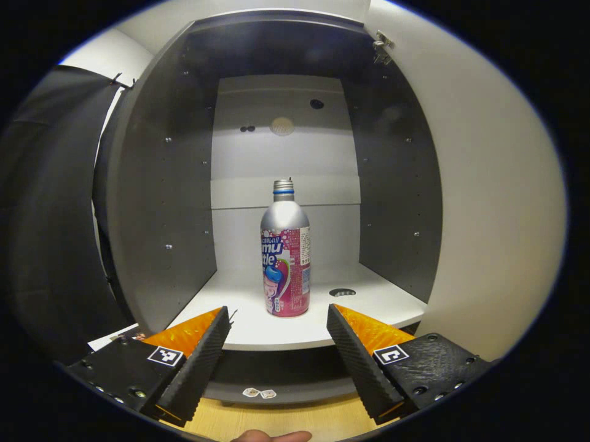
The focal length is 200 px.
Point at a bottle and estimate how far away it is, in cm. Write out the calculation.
Location: (285, 228)
Edges: (261, 247), (309, 247)
Size in the image = 309 - 261 = 48 px
Actual size ≈ 5.6 cm
Distance from the camera = focal length * actual size / size in the image = 200 * 5.6 / 48 = 23.3 cm
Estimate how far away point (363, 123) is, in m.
0.366
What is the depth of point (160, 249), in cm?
21.0
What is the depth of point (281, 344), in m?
0.173
